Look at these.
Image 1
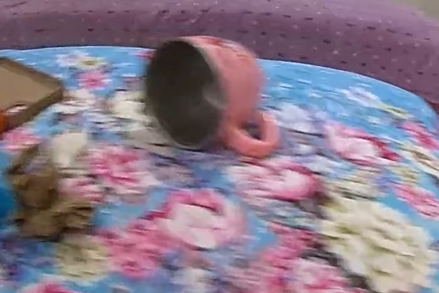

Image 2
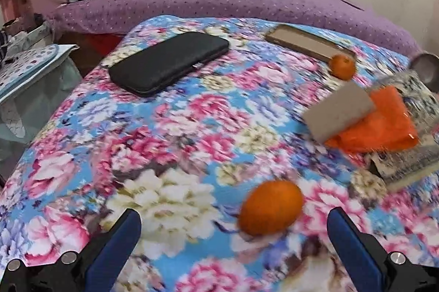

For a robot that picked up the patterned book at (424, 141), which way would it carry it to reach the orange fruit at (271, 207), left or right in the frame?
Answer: Left.
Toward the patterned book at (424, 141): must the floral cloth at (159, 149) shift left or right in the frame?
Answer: Right.
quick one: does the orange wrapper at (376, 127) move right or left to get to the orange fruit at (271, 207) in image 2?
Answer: Left.
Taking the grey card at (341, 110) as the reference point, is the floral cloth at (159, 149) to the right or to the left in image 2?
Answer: Left.
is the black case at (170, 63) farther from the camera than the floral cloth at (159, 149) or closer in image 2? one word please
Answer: Farther.
